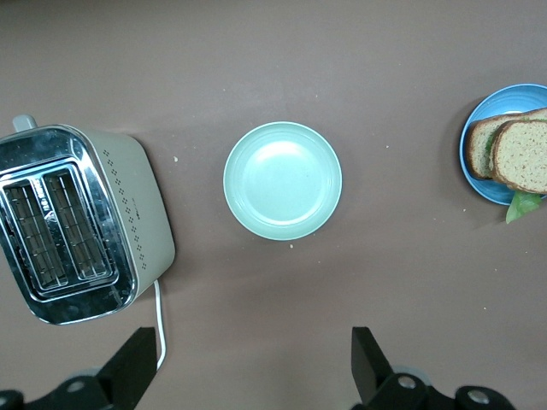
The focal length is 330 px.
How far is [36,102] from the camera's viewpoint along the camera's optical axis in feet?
1.85

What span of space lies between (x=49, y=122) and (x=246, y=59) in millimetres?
359

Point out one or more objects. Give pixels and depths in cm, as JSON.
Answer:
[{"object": "blue plate", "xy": [503, 100], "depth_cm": 55.0}, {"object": "sandwich", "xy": [523, 155], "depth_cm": 50.5}]

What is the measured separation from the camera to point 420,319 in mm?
616

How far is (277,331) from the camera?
62.2 centimetres

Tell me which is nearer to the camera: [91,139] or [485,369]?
[91,139]

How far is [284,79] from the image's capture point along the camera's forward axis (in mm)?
555

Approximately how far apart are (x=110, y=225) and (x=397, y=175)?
0.46 m

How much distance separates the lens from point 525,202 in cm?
54.8

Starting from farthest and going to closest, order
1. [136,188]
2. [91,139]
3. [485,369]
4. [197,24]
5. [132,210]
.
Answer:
[485,369] → [197,24] → [136,188] → [132,210] → [91,139]

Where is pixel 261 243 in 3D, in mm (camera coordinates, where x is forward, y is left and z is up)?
(597, 26, -62)

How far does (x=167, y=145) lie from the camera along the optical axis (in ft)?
1.88

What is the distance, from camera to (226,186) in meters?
0.56

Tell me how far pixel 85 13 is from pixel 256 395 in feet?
2.46

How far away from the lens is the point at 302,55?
1.801 feet

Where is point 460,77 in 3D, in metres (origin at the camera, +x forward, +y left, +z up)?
(0.553, -0.309, 0.221)

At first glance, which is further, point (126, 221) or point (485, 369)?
point (485, 369)

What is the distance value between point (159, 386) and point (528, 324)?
714 mm
